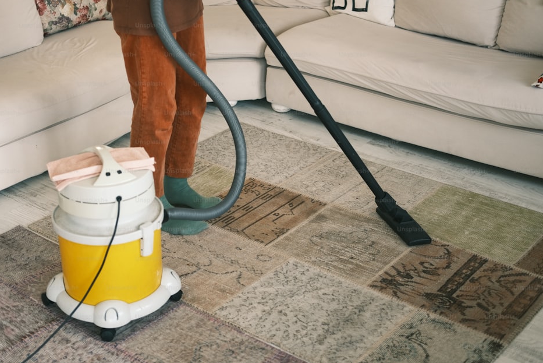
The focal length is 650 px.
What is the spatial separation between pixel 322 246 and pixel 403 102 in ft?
3.01

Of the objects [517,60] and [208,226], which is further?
[517,60]

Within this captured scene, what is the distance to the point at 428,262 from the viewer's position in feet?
6.80

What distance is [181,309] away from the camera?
1.83 m

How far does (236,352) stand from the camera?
1.67m

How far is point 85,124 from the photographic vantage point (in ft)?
8.61

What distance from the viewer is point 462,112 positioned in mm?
2567

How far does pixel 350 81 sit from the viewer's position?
9.36 ft

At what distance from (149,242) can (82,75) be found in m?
1.17

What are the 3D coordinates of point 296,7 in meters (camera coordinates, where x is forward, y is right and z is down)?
(3.54, 0.14, -0.95)

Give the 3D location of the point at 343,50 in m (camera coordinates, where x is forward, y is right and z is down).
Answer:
(2.86, 0.32, -0.57)

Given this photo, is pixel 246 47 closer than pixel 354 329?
No

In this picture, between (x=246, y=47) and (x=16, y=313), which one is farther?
(x=246, y=47)

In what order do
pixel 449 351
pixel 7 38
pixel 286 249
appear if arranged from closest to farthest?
1. pixel 449 351
2. pixel 286 249
3. pixel 7 38

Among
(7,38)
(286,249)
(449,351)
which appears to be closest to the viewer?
(449,351)

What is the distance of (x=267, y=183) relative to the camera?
101 inches

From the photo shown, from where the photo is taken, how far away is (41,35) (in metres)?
2.86

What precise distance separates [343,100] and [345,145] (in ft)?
2.52

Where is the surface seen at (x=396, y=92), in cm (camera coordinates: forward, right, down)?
(272, 53, -37)

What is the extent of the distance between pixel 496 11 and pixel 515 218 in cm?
104

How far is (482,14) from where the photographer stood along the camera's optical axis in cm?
288

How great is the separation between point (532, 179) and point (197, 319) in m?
1.57

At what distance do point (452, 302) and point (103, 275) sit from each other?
0.99 metres
